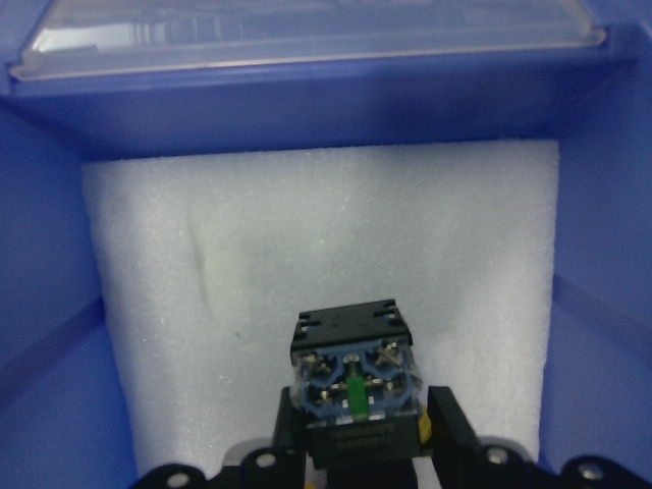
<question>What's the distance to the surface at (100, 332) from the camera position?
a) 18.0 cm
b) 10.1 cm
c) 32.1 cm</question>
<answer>a</answer>
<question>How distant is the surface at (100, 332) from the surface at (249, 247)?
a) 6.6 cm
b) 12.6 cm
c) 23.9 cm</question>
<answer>a</answer>
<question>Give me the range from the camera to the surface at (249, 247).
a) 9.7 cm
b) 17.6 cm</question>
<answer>b</answer>
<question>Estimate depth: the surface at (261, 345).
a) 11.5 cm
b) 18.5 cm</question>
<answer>b</answer>
